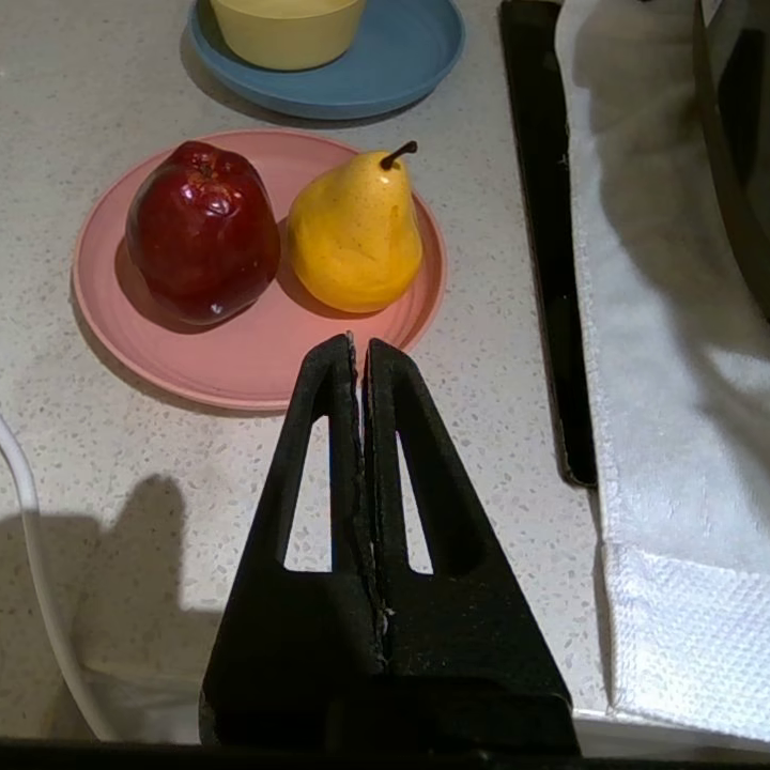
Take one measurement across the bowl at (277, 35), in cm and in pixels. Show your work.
Physical size ≈ 9.8 cm
Edge pixels: (222, 35), (355, 35)
Size in the image = 355 − 222 = 133 px
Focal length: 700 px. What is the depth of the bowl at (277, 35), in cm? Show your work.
Distance from the camera = focal length × physical size / size in the image = 700 × 9.8 / 133 = 51.6 cm
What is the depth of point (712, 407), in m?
0.363
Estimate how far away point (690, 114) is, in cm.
47.6
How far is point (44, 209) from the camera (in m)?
0.459
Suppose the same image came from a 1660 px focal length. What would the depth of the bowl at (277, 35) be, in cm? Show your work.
Distance from the camera = focal length × physical size / size in the image = 1660 × 9.8 / 133 = 122.3 cm
